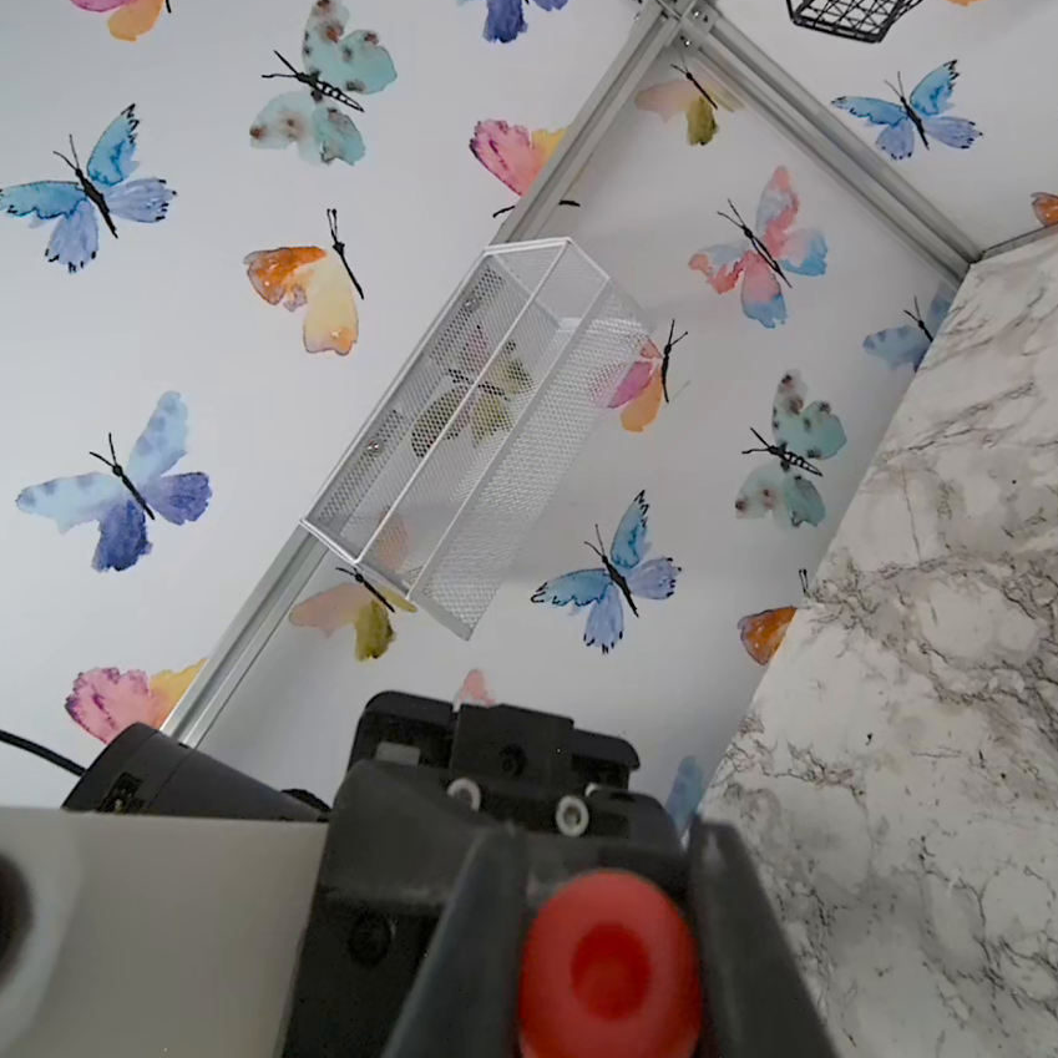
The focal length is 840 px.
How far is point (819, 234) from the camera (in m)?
0.862
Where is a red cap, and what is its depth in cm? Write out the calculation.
Position in the image: (607, 962)
Edges: (520, 1006), (699, 1006)
Size in the image = 699 − 520 = 179 px
Physical size ≈ 1.5 cm
Depth = focal length × physical size / size in the image = 840 × 1.5 / 179 = 7.0 cm
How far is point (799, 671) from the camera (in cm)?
69.3
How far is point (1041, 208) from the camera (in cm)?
77.4
